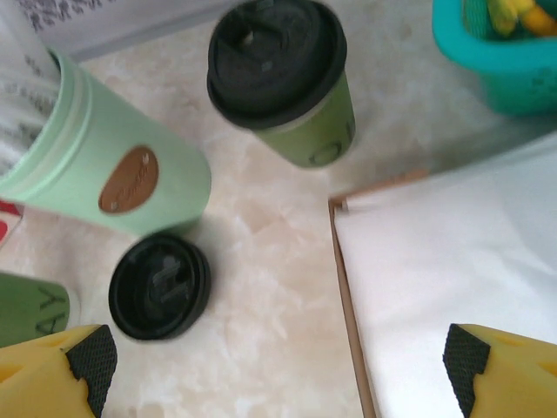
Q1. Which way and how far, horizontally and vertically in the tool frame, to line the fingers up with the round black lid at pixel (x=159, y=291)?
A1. It's 10.4cm left and 12.0cm down in the gripper's frame.

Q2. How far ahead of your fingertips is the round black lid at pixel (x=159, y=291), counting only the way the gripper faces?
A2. 17.2cm ahead.

